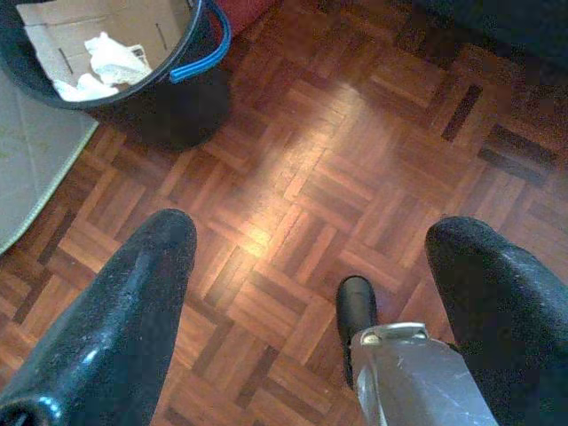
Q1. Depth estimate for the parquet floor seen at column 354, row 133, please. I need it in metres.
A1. 0.706 m

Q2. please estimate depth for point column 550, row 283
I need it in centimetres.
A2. 6.6 cm

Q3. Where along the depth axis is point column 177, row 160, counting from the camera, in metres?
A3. 0.736 m

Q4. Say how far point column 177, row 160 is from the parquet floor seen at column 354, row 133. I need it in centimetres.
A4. 36.1 cm

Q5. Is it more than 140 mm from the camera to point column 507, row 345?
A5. no

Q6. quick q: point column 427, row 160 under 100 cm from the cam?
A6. yes

